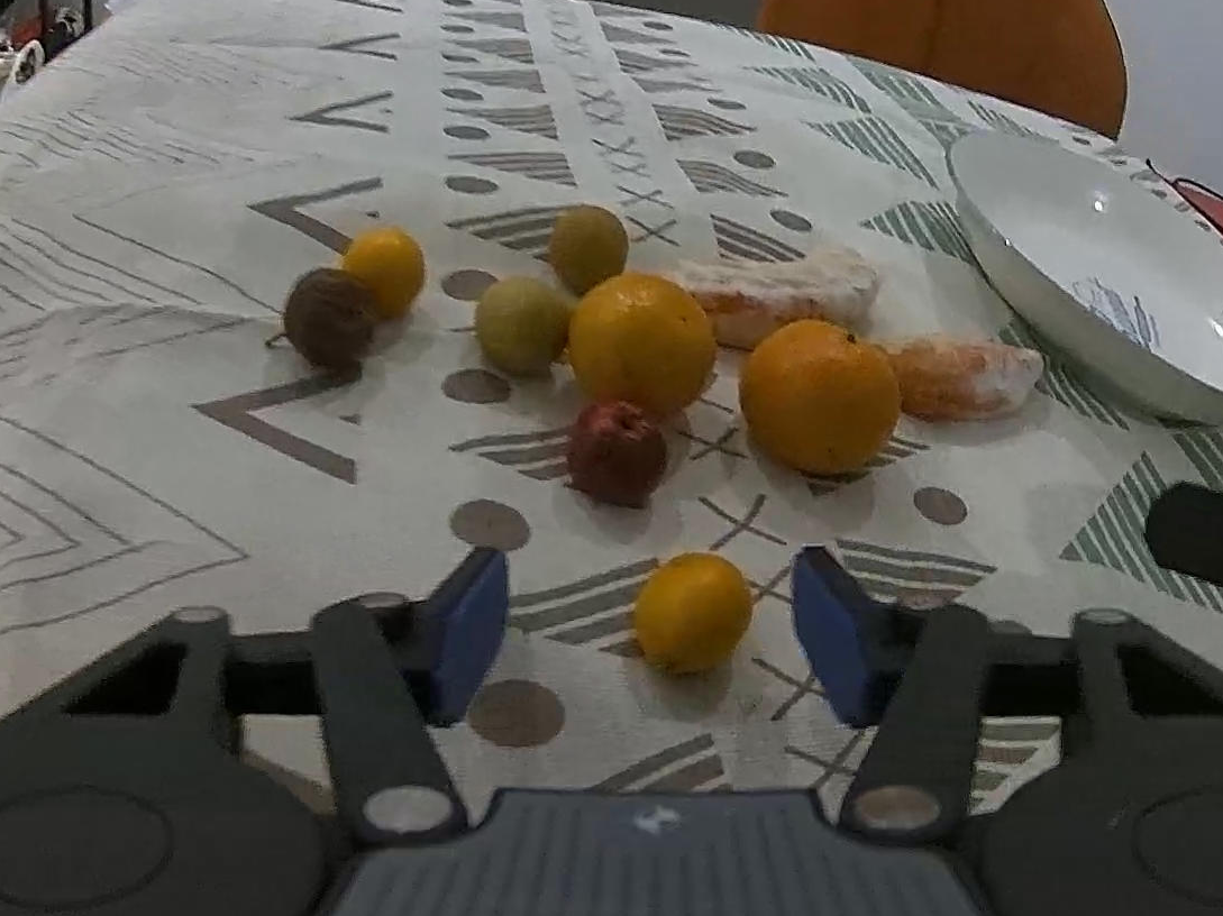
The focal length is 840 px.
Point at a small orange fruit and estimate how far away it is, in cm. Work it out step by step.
Pixel: (817, 394)
Edge pixels: (747, 359), (888, 438)
Apparent size = √((888 - 747)² + (438 - 359)²) = 162 px
Actual size ≈ 4.4 cm
Depth = focal length · actual size / apparent size = 840 · 4.4 / 162 = 22.8 cm
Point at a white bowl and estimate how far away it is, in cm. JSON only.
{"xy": [1110, 273], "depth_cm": 38.0}
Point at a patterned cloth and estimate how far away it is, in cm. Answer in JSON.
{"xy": [43, 430], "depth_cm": 16.6}
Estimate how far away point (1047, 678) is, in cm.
8.7
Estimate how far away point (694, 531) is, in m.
0.202
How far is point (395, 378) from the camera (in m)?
0.216
